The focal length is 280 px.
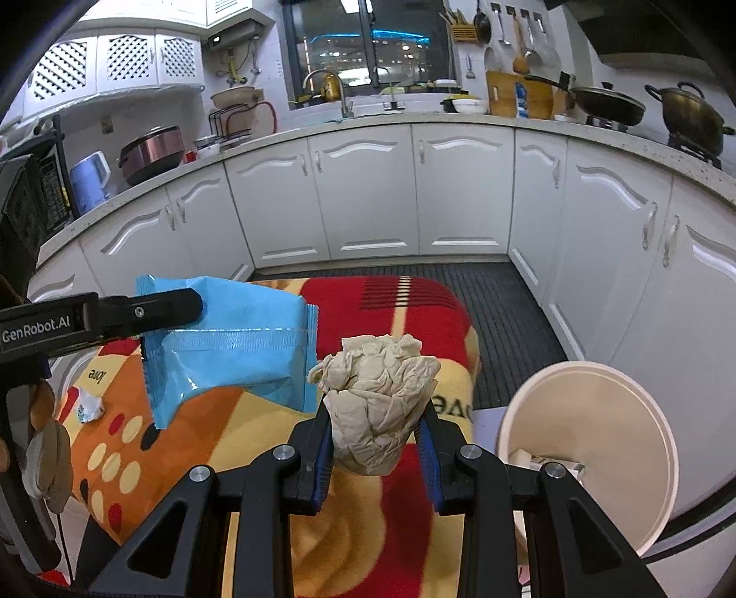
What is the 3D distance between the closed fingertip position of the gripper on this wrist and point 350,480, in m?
0.081

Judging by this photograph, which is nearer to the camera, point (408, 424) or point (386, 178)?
point (408, 424)

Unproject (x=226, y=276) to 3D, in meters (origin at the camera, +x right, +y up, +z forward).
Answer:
(-0.690, 0.244, 1.222)

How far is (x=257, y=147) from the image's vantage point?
1.038 meters

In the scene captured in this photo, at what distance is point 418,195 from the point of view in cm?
117.2

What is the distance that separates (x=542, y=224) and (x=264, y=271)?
1400mm

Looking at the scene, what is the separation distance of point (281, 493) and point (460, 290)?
1.234m

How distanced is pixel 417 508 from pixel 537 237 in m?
1.105

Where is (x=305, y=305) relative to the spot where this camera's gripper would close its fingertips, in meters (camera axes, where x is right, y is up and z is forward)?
(-0.040, 0.050, 0.041)

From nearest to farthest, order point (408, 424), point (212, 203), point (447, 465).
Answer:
point (447, 465)
point (408, 424)
point (212, 203)

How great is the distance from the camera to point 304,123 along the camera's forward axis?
1.386m

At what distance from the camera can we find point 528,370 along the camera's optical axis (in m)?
0.813

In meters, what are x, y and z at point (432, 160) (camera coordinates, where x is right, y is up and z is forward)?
(0.268, 0.723, 1.053)

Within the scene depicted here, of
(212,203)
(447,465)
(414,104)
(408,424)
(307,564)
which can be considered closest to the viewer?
(447,465)

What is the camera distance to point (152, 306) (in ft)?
0.342

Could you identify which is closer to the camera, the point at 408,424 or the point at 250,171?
the point at 408,424

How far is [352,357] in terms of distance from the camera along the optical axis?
105 mm

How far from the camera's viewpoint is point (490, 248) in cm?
128.9

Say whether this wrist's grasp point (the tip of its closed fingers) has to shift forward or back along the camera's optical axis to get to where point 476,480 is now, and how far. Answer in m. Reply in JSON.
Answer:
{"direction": "back", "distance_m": 0.065}

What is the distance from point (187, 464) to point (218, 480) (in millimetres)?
178

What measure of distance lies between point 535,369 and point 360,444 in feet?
2.979

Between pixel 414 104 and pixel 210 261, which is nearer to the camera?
pixel 210 261

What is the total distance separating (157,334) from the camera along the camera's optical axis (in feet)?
0.402

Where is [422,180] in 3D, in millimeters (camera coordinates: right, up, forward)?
(230, 652, 1121)

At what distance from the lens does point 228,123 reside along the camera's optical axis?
1358 millimetres

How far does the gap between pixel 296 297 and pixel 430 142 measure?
117.3 cm

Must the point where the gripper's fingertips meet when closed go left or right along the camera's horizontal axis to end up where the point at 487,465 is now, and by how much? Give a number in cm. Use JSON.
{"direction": "right", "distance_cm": 3.2}
